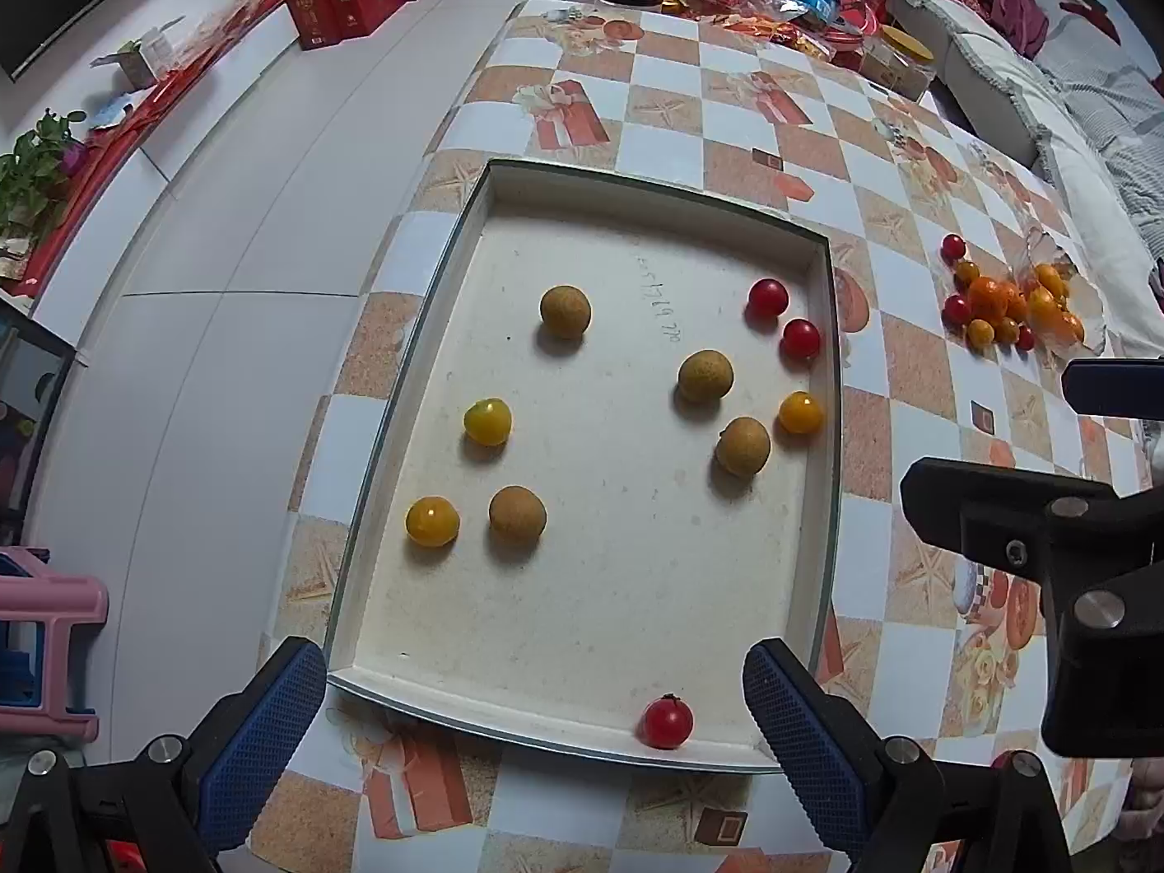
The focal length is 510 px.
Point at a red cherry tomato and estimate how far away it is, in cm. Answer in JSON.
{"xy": [668, 722], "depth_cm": 19.9}
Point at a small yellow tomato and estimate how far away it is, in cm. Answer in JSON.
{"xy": [430, 521], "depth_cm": 22.3}
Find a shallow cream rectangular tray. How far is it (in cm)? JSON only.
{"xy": [658, 570], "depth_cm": 23.1}
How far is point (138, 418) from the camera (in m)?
0.900
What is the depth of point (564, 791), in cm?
21.1
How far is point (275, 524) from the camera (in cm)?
84.0
